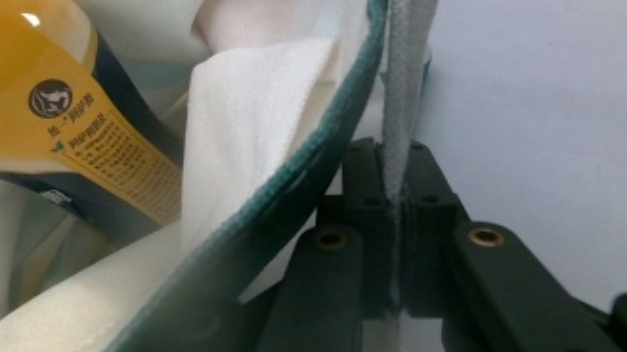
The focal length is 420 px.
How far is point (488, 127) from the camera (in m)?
0.210
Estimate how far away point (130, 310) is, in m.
0.130
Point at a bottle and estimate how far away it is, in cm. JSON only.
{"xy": [52, 125], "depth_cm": 11.9}
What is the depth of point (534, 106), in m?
0.211
